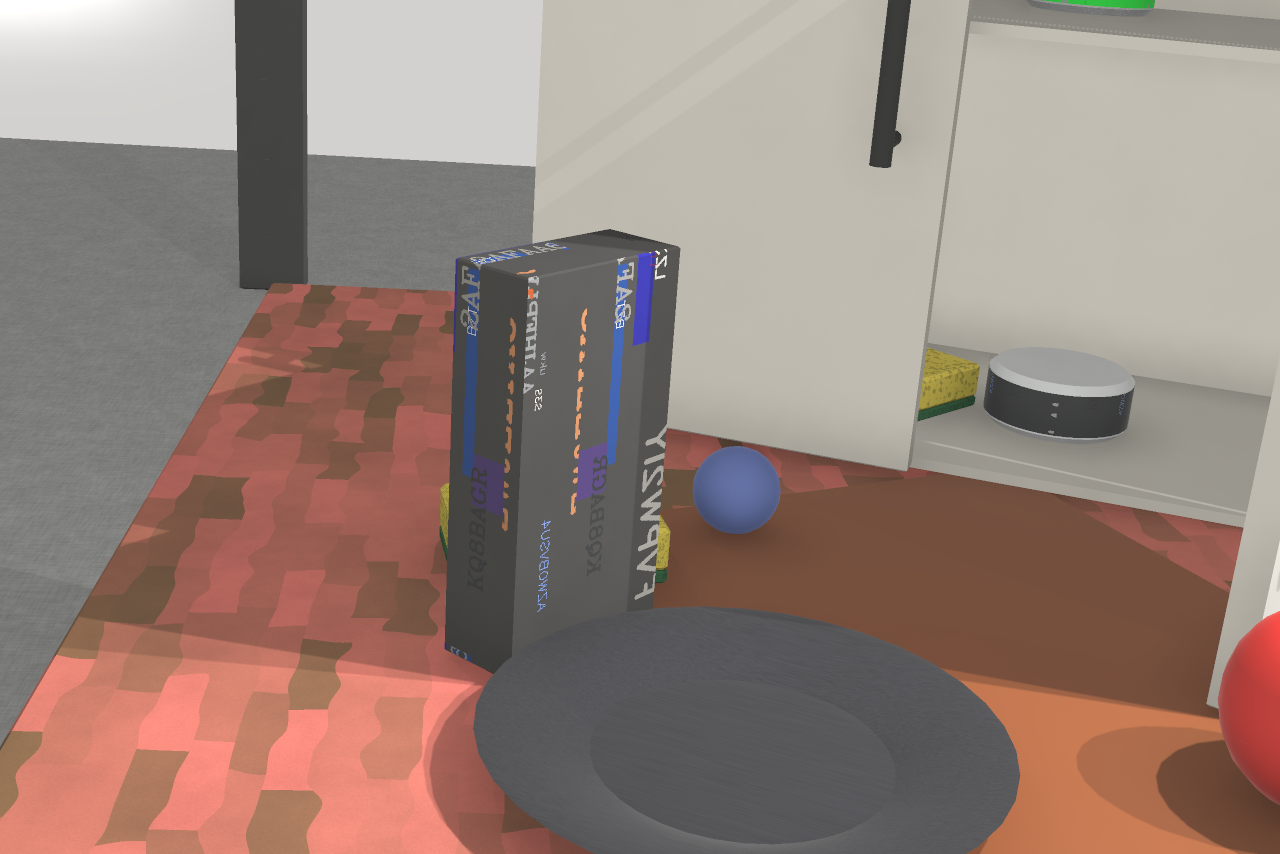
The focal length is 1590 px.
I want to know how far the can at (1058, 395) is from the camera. 90.7 centimeters
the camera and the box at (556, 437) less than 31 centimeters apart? no
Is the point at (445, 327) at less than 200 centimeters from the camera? yes
